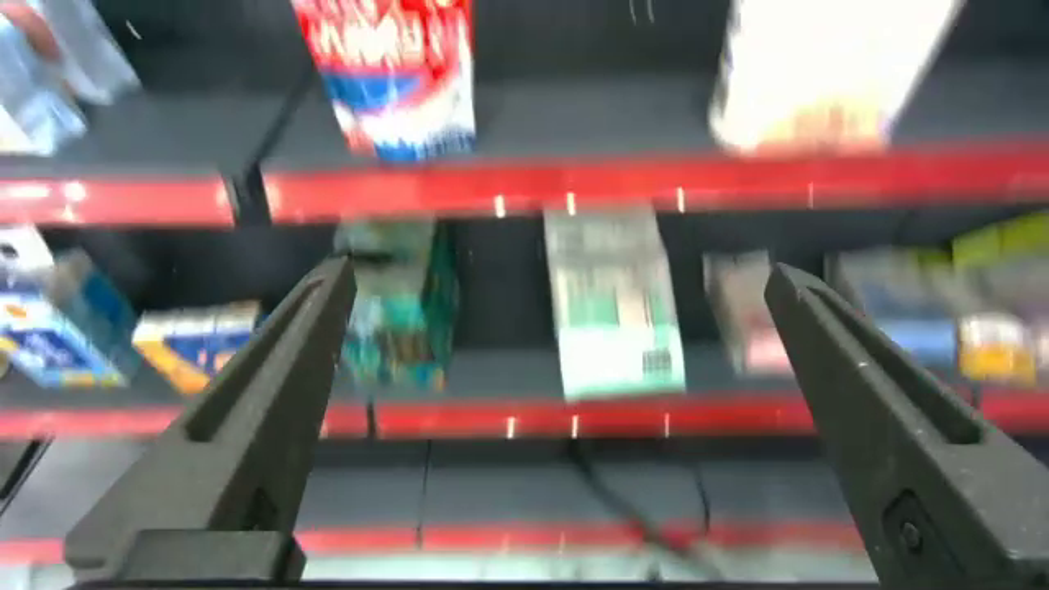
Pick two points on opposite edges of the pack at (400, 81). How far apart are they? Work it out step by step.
Physical size ~ 12.4 cm
Edges: (323, 81), (471, 81)
Apparent size = 471 - 323 = 148 px
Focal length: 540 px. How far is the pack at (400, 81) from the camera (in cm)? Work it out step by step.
Depth = focal length * physical size / apparent size = 540 * 12.4 / 148 = 45.2 cm
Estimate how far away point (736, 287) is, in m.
0.814
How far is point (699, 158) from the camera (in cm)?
46.0
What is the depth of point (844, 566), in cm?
103.0
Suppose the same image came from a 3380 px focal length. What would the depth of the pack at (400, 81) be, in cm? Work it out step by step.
Depth = focal length * physical size / apparent size = 3380 * 12.4 / 148 = 283.2 cm
